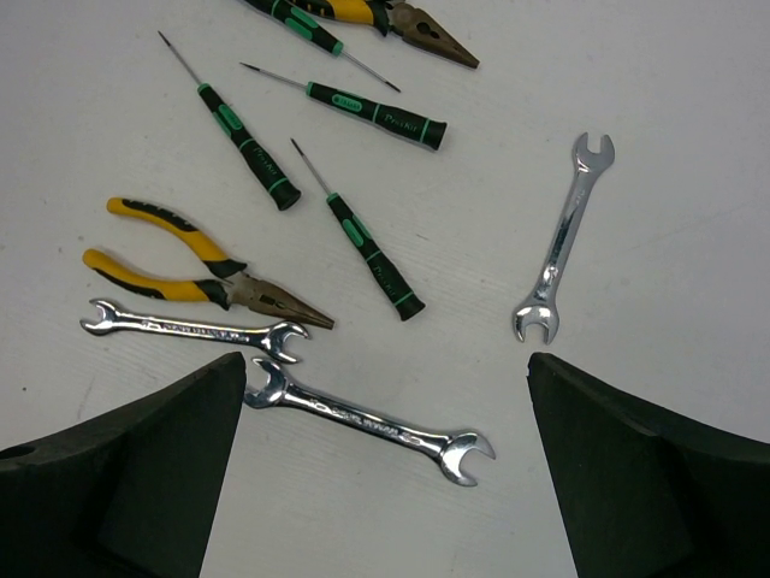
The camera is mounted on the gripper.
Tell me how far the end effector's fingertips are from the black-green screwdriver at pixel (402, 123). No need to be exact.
I'd put it at 21 cm.

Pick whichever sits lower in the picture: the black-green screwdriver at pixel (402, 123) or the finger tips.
In the picture, the finger tips appear lower than the black-green screwdriver at pixel (402, 123).

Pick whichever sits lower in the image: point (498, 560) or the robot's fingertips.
Point (498, 560) is lower in the image.

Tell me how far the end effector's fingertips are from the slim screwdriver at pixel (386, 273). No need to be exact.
I'd put it at 17 cm.

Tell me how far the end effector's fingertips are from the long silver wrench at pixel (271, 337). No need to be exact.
I'd put it at 18 cm.

